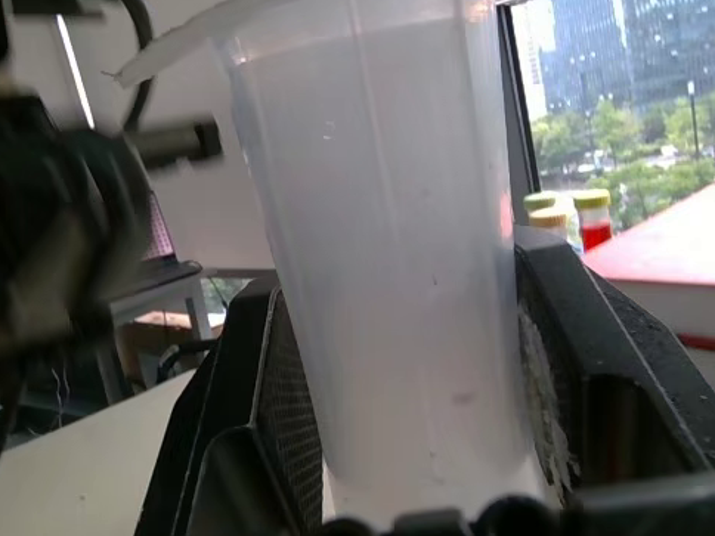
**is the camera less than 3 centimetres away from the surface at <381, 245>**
no

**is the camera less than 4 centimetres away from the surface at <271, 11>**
no

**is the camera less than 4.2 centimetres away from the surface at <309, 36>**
no

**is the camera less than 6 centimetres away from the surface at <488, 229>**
no

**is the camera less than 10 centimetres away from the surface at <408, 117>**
yes

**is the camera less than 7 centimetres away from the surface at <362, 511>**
no

